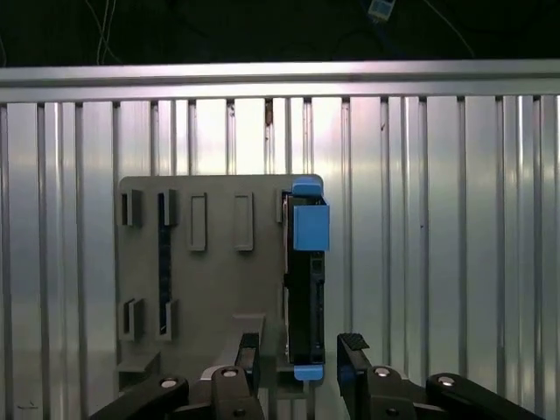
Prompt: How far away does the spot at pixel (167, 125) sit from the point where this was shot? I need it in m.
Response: 0.360 m

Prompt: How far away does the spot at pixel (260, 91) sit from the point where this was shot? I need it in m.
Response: 0.359 m

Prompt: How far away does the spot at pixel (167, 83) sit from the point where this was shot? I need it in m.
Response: 0.363 m

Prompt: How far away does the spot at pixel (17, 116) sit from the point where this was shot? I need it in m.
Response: 0.361 m

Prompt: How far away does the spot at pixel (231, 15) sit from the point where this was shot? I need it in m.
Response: 1.164 m

